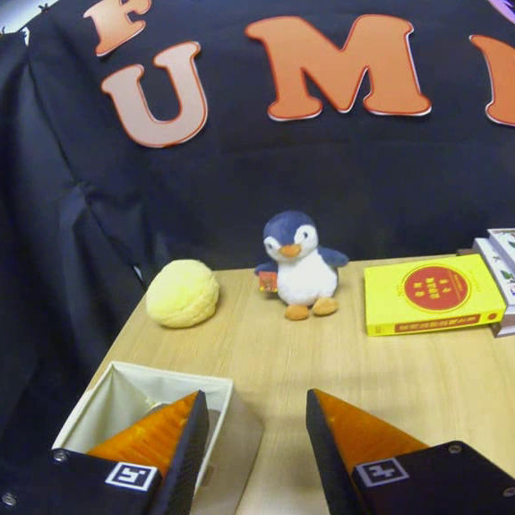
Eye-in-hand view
| measured depth of the plush penguin at (305, 262) | 547mm. |
| the yellow round cushion at (182, 294) span across | 154mm. |
| the yellow book at (437, 294) depth value | 473mm. |
